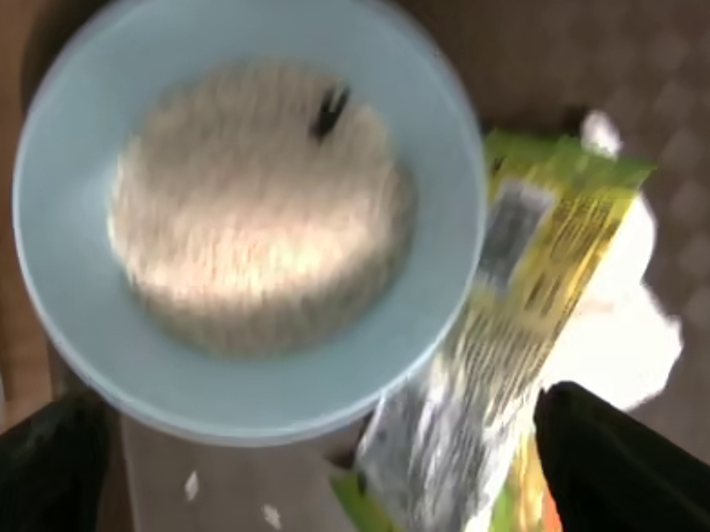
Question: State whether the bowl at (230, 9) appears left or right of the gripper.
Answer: Hmm, left.

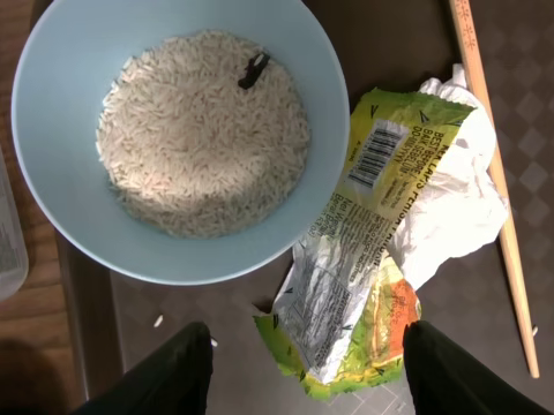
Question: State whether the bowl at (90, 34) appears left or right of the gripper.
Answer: Hmm, left.

